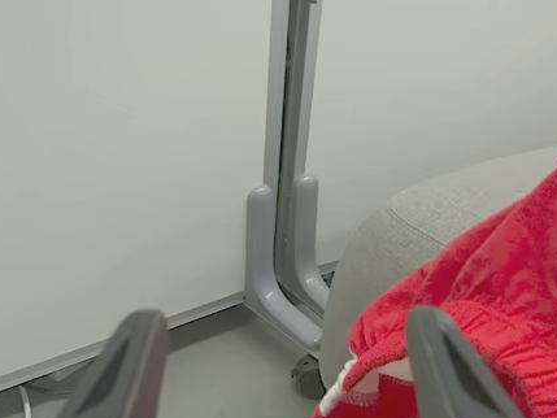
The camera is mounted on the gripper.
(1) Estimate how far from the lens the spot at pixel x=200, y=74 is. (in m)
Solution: ~0.748 m.
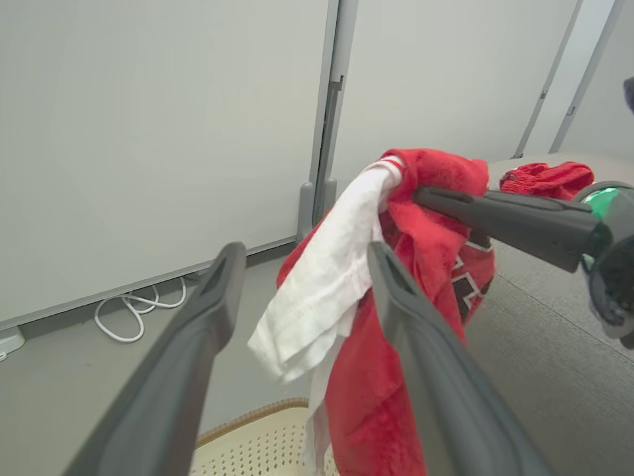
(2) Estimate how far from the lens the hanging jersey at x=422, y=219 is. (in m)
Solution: ~0.160 m.
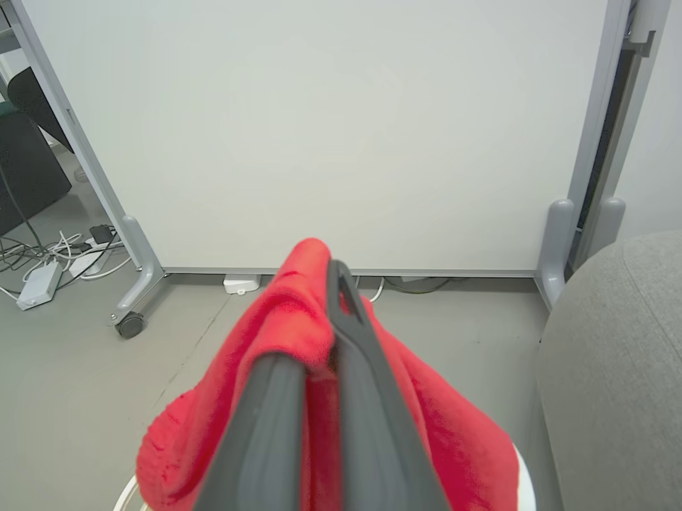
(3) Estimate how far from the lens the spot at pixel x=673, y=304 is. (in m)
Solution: ~0.287 m.
